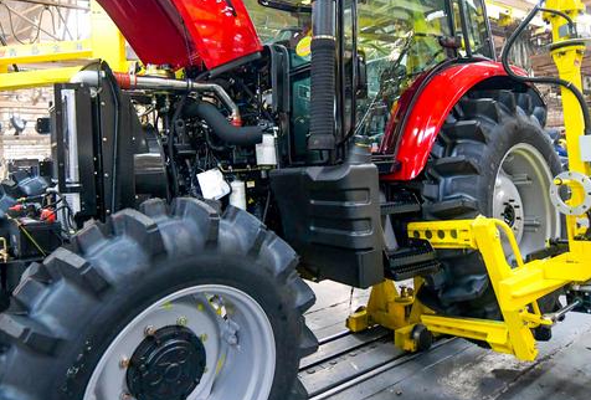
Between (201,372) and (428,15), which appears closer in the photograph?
(201,372)

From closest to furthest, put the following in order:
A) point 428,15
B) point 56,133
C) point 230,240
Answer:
point 230,240 → point 56,133 → point 428,15

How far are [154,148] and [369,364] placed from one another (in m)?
1.92

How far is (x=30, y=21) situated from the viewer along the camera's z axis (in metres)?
9.51

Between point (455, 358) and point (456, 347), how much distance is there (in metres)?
0.18

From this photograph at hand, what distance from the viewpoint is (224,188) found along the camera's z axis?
2126 millimetres

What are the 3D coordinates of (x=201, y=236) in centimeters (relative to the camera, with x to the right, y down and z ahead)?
(-30, 11, 153)

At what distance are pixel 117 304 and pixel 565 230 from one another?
2900mm

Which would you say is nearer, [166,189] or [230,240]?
[230,240]

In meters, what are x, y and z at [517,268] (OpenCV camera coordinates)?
(1.13, 0.34, 2.54)

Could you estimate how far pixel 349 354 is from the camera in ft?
10.7

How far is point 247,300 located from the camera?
5.48 ft

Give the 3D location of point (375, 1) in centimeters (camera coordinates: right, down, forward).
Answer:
(46, -116, 269)

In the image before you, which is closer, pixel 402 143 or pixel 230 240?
pixel 230 240

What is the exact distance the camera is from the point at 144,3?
2.60m

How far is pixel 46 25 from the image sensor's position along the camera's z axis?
1132 cm

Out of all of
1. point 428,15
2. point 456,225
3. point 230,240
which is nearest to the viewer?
point 230,240

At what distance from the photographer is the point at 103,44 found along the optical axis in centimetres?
443

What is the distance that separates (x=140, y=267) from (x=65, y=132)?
2.92ft

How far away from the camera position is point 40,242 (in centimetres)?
200

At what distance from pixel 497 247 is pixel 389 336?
142 cm

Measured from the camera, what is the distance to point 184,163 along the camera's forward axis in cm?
241

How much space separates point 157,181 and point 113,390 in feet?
2.90
